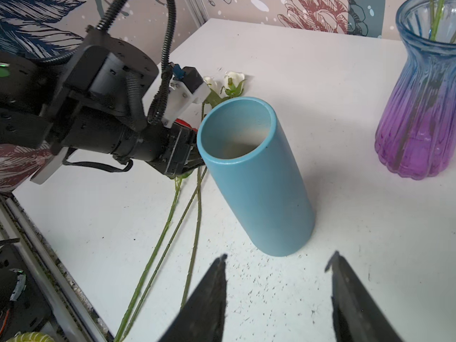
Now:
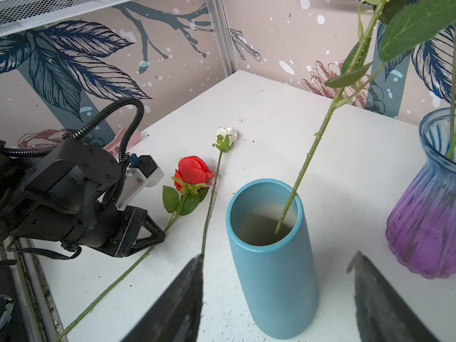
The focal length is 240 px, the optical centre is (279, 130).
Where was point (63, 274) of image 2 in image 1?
[68, 242]
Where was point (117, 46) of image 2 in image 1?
[66, 7]
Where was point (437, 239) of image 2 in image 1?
[424, 137]
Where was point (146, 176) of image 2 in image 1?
moved
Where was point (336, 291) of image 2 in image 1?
[332, 208]
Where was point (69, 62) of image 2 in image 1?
[17, 33]
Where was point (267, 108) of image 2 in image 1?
[245, 51]
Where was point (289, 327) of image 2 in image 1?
[287, 243]
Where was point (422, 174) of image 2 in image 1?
[404, 72]
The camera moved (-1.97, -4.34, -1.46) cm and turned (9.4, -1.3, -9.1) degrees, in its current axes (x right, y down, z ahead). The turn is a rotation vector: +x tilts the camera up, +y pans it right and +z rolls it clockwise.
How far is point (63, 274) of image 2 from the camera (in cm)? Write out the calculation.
In image 1: (68, 242)
Lens distortion: small, but non-square pixels can throw off triangulation
Depth ≈ 42.0 cm
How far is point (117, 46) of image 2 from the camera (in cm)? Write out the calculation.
In image 1: (66, 7)
Lens distortion: small, but non-square pixels can throw off triangulation
Depth ≈ 66.2 cm
